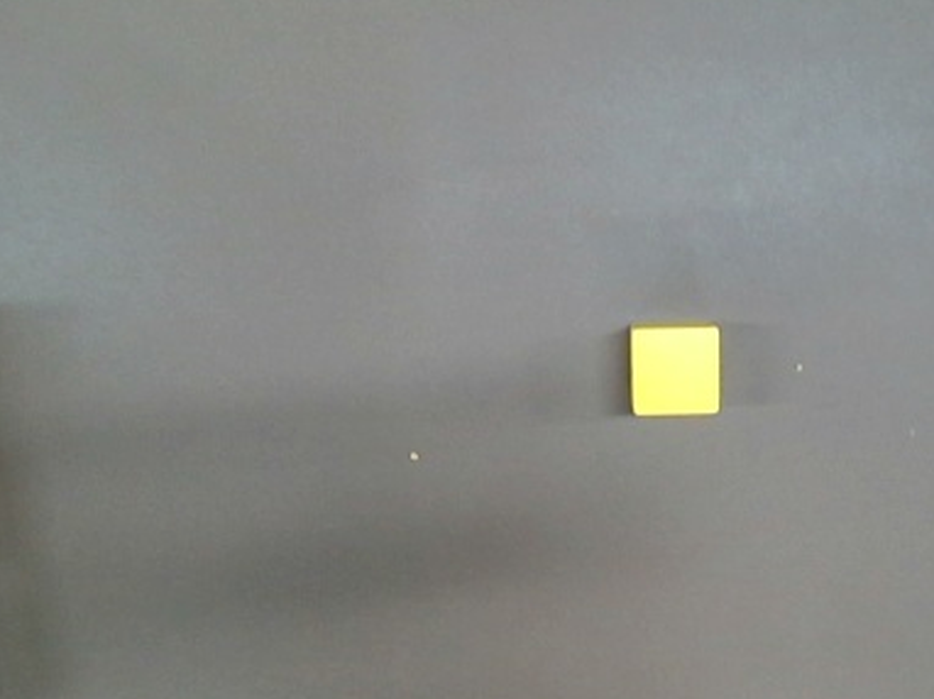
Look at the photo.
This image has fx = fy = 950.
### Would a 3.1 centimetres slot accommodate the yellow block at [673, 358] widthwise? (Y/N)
N.

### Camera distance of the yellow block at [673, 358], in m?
0.55

